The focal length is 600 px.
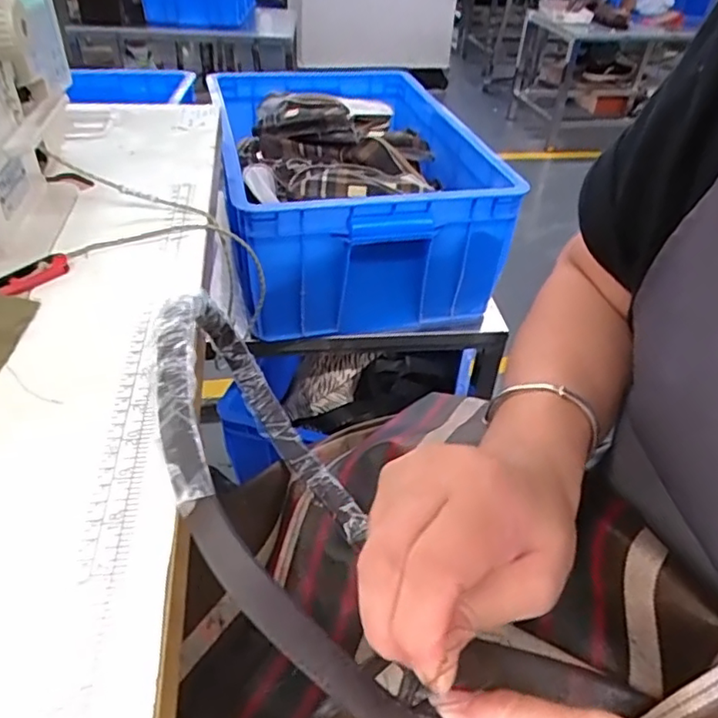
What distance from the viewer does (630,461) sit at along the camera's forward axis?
1.130 ft

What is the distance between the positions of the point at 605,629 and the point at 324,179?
594 mm

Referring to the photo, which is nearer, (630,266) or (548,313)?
(630,266)

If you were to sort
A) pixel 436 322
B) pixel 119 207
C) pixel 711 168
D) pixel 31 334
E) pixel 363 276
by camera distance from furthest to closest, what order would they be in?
pixel 436 322, pixel 363 276, pixel 119 207, pixel 31 334, pixel 711 168

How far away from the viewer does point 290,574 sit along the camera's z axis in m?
0.385

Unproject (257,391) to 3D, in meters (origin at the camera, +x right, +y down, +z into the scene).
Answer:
(-0.072, 0.023, 0.424)

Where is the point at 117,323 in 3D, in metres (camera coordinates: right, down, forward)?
(-0.171, -0.025, 0.426)

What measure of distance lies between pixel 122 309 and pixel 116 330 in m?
0.021

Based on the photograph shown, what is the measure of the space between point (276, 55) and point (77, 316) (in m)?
2.514

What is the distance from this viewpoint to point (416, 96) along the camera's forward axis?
979 millimetres

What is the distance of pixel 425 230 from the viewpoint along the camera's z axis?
0.713 metres

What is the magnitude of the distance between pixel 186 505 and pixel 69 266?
275 mm

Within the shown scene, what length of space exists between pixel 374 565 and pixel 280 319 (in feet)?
1.846

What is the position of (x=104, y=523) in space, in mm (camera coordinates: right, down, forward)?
(-114, 74, 270)

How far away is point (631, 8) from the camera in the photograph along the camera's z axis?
2.183 m

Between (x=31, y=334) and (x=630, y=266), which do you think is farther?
(x=31, y=334)

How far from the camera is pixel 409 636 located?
0.642 ft

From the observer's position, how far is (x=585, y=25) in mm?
2138

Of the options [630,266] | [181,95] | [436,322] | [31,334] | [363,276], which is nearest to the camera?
[630,266]

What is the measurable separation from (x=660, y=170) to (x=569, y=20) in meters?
2.288

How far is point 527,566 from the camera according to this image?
0.224 m

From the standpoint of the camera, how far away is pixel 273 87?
983 mm

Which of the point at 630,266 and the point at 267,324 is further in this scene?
the point at 267,324
